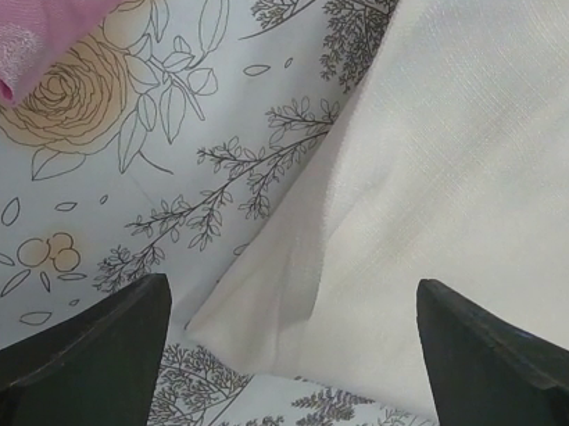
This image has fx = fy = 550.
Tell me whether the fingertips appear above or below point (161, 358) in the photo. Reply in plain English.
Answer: In the photo, the fingertips are above point (161, 358).
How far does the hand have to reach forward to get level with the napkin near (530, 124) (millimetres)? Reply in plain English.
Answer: For the fingertips to be even with the napkin near (530, 124), the arm must advance 70 millimetres.
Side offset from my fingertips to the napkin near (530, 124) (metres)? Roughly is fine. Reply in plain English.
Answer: I need to move sideways to line up with the napkin near (530, 124), and the move is 0.08 metres right.
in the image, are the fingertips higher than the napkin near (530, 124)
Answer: No.
